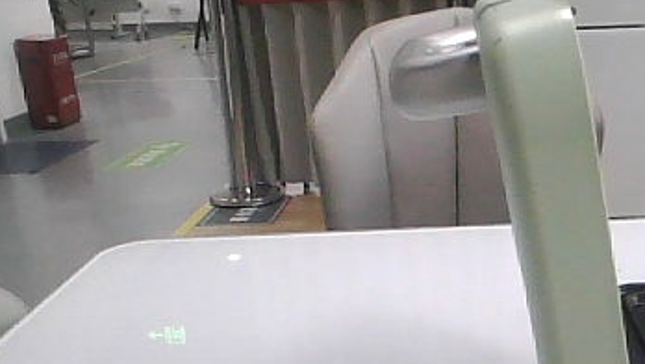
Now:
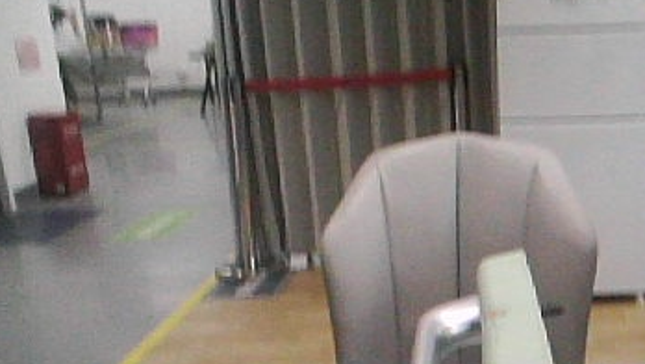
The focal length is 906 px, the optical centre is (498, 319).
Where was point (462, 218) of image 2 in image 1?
hidden
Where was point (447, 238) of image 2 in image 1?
[444, 122]
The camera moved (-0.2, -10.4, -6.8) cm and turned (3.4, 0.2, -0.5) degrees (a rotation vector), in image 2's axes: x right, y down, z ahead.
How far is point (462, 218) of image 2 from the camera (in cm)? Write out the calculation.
Same point in image 1: hidden, so can't triangulate
Depth by eye ≈ 170.5 cm
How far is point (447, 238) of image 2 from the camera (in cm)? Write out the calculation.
Same point in image 1: (444, 122)
Lens distortion: small
With the camera's turn undone = (444, 122) rotated by (-3.4, -0.2, 0.5) degrees = (443, 177)
Shift in y = 177 - 238 = -61 px
Pixels from centre = 177 - 319 = -142 px
Depth = (focal length × move down - pixels from centre × move ahead) / shift = (906 × (-10.4) - (-142) × (-6.8)) / (-61) = (-9422.4 - 965.6) / (-61) = -10388 / (-61) = 170.3 cm
